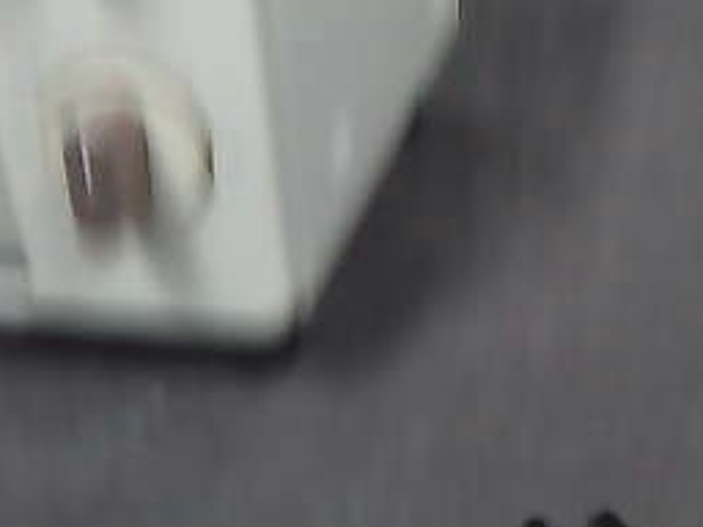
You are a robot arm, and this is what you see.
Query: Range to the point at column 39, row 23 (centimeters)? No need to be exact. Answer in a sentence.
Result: Its depth is about 27 centimeters.
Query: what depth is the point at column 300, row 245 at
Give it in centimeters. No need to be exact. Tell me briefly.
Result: Approximately 30 centimeters.
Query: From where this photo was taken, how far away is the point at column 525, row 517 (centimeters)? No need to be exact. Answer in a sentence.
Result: Its depth is about 28 centimeters.
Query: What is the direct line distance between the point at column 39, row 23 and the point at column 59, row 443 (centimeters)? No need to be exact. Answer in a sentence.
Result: I'd say 10 centimeters.
